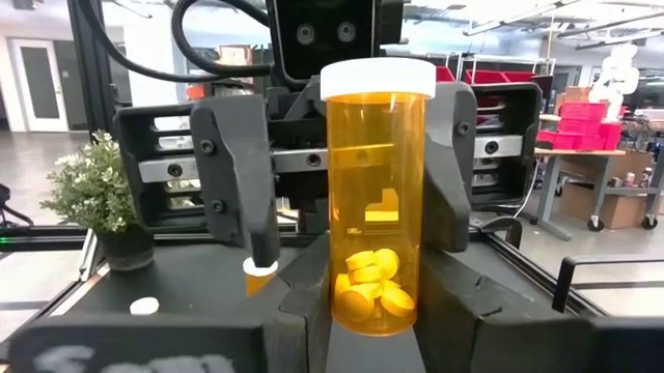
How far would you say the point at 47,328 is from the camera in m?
0.035

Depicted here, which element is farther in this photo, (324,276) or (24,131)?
(24,131)

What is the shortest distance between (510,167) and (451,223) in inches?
3.93

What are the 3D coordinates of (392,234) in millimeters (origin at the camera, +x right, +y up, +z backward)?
(14, -11, -78)

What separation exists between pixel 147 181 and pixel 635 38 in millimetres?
6578

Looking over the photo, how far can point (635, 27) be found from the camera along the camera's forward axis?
15.244 feet

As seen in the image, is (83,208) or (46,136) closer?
(83,208)

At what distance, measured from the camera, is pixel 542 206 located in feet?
9.891

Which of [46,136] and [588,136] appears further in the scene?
[46,136]

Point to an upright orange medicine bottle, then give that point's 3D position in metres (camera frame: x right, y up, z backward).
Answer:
(378, 197), at (0.010, -0.002, -0.077)

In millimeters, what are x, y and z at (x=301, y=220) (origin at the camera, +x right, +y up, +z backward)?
(-65, -65, -685)

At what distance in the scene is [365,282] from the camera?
3.09 inches

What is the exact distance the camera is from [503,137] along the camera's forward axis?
0.491 ft

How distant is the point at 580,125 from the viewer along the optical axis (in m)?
2.539

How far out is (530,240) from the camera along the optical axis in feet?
8.915

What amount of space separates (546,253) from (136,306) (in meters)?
2.843

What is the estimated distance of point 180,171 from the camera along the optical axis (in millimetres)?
145

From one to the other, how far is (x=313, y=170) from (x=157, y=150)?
0.231ft
